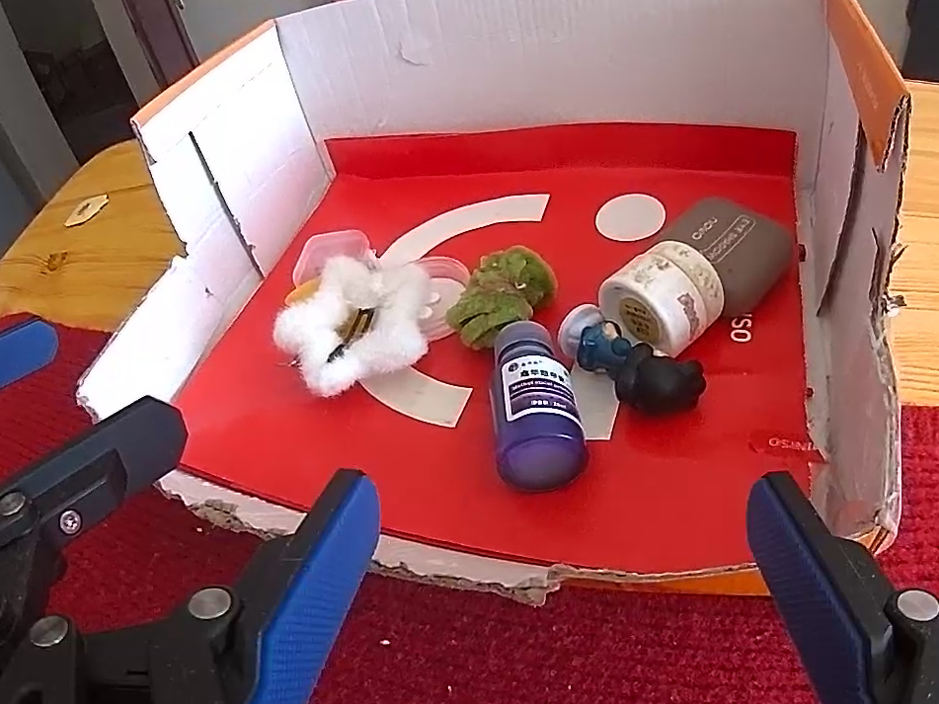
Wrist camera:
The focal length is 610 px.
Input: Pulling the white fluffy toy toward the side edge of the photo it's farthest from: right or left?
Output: right
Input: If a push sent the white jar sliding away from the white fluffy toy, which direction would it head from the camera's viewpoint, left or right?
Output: right
